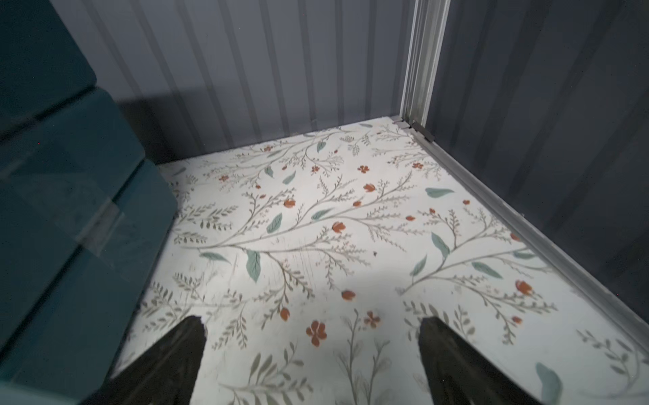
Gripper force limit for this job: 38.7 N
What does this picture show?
A white surface printed with leafy branches and small orange-red flowers, with grey ribbed panels behind and to the right, a teal object on the left, and two dark gripper fingers at the bottom.
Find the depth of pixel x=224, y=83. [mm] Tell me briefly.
375 millimeters or so.
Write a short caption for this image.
Gripper above an empty floral-patterned surface
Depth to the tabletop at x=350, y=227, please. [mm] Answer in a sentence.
It's roughly 255 millimeters from the lens.
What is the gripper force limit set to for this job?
The gripper force limit is set to 38.7 N.
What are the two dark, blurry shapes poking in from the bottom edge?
The gripper's fingers
